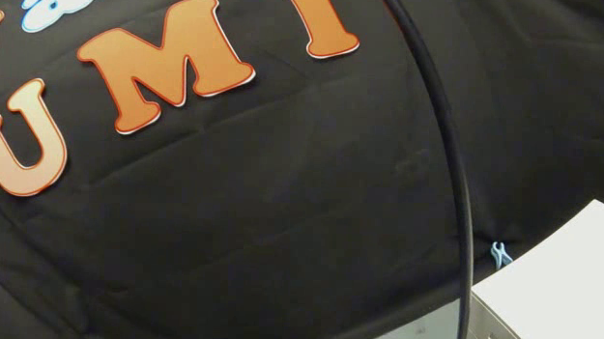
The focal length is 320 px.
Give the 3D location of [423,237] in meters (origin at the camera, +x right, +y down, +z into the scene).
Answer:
(0.437, 0.245, 1.002)

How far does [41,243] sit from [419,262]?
1290mm

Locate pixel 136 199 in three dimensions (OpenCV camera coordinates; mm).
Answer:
(-437, 76, 730)

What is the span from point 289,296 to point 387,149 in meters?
0.608

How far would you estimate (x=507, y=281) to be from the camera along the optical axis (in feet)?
1.581

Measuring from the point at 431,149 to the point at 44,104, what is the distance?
1151 mm

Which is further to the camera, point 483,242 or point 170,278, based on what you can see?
point 483,242

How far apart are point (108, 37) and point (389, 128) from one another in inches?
32.58

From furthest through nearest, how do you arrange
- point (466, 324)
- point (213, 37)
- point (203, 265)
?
1. point (203, 265)
2. point (213, 37)
3. point (466, 324)

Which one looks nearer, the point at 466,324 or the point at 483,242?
the point at 466,324

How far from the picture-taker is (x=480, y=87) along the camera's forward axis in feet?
3.231

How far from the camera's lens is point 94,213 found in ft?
2.302

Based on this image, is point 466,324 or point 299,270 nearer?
point 466,324

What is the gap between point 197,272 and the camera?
822 millimetres

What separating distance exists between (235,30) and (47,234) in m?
0.851

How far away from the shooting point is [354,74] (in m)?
0.835

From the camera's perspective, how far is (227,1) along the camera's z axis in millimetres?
691

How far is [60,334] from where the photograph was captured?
0.646 meters

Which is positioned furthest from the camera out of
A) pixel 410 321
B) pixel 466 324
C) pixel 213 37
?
pixel 410 321

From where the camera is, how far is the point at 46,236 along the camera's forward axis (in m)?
0.664

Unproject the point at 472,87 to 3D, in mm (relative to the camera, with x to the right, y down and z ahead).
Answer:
(629, -374, 971)

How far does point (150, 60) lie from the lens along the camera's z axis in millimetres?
669

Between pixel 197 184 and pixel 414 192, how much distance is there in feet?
2.186
